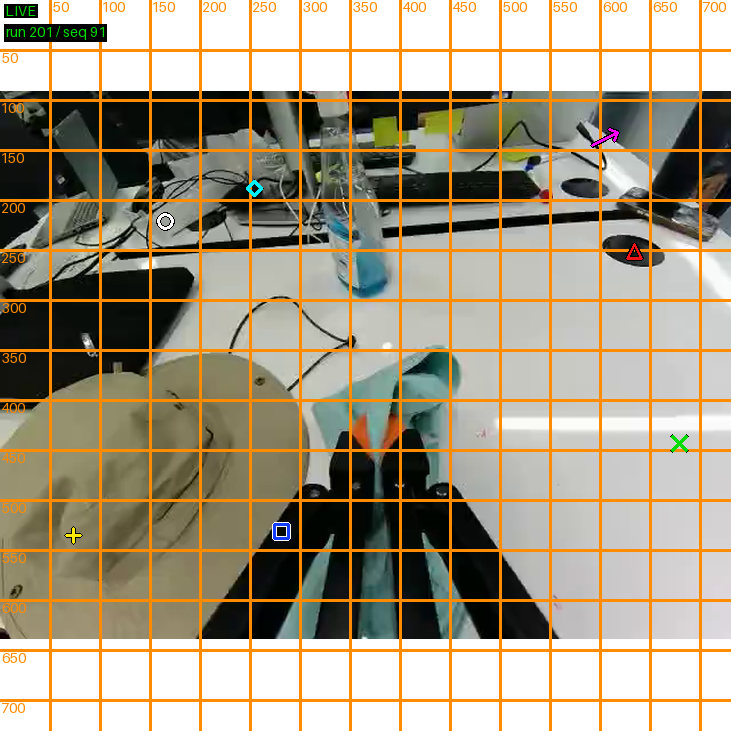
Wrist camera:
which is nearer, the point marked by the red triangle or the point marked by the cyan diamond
The point marked by the red triangle.
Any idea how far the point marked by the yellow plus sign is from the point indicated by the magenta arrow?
Approx. 300.2cm.
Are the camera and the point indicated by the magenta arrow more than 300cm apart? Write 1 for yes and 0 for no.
0
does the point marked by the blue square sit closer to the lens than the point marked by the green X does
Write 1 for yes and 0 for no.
1
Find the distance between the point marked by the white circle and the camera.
Approx. 57.5cm.
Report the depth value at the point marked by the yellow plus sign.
Approx. 18.6cm.
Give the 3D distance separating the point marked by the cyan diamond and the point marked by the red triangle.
Approx. 74.2cm.
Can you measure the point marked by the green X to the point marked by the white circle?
Approx. 90.8cm.
